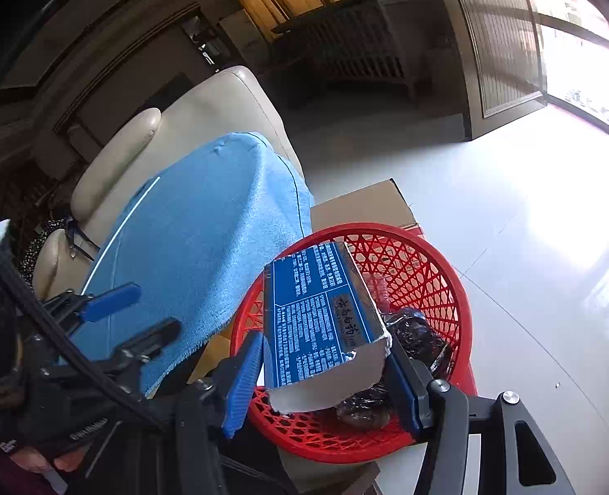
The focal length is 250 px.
What is the distance between the camera and pixel (320, 234)? Give it in mm.
approx. 287 millimetres

What's the distance between pixel (406, 335) and pixel (173, 77)? Give it in mm.
approx. 4999 millimetres

So how far is pixel (470, 93) from pixel (261, 115)? Give it in mm.
approx. 961 millimetres

Estimate how far pixel (511, 135) lies from pixel (396, 131) in the physical scene. Give it in mm.
approx. 692 millimetres

Distance of pixel (396, 131) from the lens? Give it in mm.
approx. 1334 millimetres

Next: pixel (470, 93) or pixel (406, 335), which is closer to the camera?
pixel (406, 335)

Find the depth of pixel (511, 135). Give it in mm.
approx. 915 millimetres

Is it more than 6000 millimetres from the camera to pixel (173, 77)? Reply YES or NO.
NO

